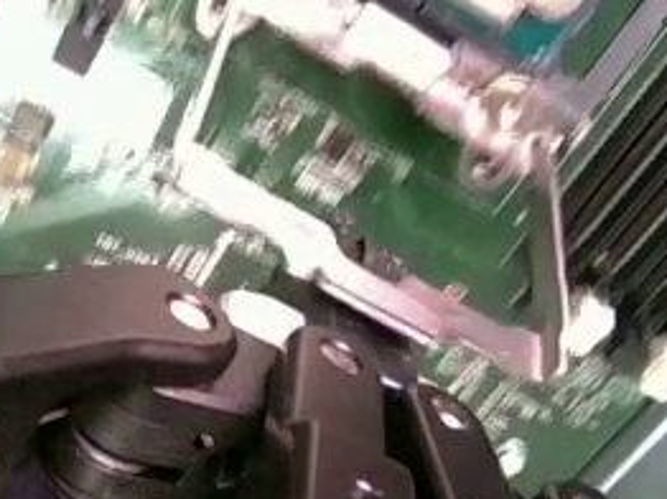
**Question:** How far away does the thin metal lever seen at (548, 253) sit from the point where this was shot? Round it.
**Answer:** 0.19 metres

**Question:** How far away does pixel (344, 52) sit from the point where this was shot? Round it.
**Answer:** 0.18 metres

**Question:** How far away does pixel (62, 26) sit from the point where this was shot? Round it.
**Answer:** 0.18 metres

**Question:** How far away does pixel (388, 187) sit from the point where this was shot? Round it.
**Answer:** 0.20 metres

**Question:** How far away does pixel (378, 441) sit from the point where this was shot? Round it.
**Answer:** 0.11 metres

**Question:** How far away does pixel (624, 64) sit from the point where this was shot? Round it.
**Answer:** 0.19 metres

